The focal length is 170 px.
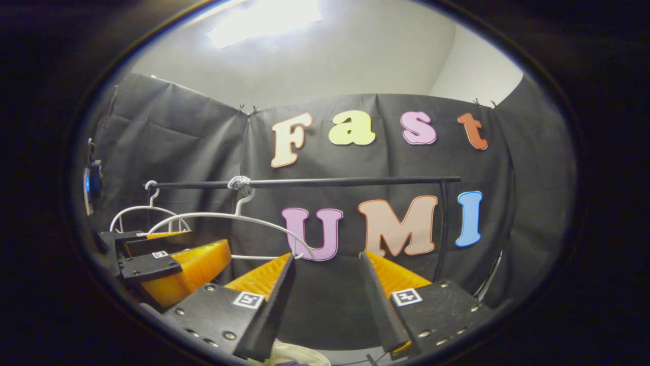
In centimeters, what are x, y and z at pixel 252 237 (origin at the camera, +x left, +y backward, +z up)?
(39.9, -76.8, -30.3)

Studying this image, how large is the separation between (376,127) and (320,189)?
0.476 m

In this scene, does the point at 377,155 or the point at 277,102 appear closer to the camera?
the point at 377,155

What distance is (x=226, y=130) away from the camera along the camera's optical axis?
0.912m

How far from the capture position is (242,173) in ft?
3.004

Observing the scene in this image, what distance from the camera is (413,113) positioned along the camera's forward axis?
2.481ft

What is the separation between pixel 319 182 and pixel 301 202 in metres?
0.460

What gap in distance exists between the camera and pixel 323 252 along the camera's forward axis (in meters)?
0.672

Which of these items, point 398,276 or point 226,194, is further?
point 226,194

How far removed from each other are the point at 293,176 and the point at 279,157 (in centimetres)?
17.5

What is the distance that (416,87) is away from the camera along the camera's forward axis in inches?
34.84

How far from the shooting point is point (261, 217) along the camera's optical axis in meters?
0.798

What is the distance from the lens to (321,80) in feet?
3.290

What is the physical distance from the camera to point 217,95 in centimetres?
92.3

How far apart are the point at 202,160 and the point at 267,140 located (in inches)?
17.44

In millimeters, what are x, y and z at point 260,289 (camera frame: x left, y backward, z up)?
(43, -80, -76)

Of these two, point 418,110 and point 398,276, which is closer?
point 398,276
